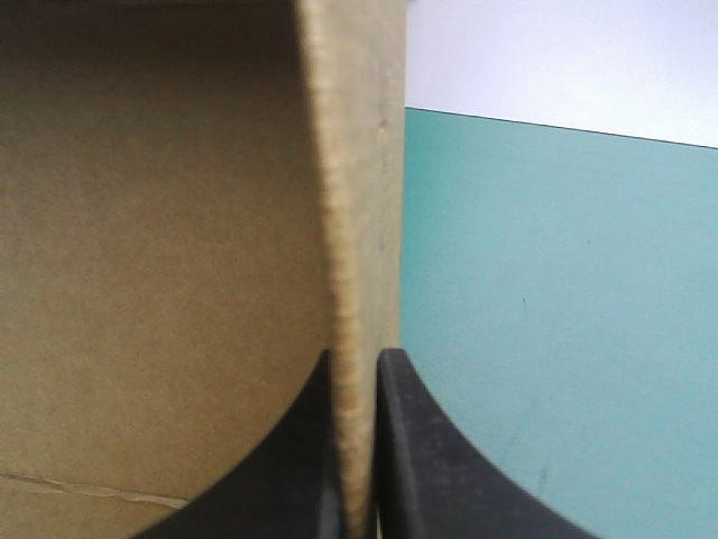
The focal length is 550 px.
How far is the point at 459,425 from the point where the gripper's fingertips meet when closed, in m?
0.36

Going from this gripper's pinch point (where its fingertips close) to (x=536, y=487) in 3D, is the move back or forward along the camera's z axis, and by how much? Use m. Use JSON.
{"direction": "forward", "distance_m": 0.297}

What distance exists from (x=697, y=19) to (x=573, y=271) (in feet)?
1.00

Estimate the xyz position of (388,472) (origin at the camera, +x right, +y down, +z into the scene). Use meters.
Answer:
(0.005, 0.036, 0.087)

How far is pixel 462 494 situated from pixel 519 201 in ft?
1.69

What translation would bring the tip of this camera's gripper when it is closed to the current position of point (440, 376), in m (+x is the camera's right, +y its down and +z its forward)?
(0.069, 0.082, 0.352)

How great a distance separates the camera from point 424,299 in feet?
1.69

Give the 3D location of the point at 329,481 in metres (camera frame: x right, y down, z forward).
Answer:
(-0.004, 0.031, 0.072)

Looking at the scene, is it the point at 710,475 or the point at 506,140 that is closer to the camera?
the point at 710,475

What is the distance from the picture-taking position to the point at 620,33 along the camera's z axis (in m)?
0.60

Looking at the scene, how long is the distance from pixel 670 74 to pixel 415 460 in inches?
25.00

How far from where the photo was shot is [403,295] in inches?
20.46

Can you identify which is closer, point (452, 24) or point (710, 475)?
point (710, 475)

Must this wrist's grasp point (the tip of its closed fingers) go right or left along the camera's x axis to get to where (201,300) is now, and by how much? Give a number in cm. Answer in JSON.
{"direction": "left", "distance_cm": 5.7}

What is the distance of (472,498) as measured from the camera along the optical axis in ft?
0.22

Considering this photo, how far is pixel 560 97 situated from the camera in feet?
2.01

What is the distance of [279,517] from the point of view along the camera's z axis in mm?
62

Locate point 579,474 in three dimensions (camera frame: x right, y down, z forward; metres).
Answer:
(0.166, 0.174, 0.420)

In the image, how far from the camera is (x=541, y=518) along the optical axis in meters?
0.06

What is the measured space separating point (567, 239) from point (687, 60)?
0.24 m

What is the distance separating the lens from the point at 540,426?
44.2 centimetres

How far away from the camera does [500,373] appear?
1.538 ft

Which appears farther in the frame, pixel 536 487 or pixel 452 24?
pixel 452 24

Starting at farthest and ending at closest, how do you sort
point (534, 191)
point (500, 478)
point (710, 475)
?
point (534, 191)
point (710, 475)
point (500, 478)

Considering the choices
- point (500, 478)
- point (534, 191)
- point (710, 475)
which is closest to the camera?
point (500, 478)

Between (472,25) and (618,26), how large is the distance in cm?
15.4

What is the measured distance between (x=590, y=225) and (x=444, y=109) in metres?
0.21
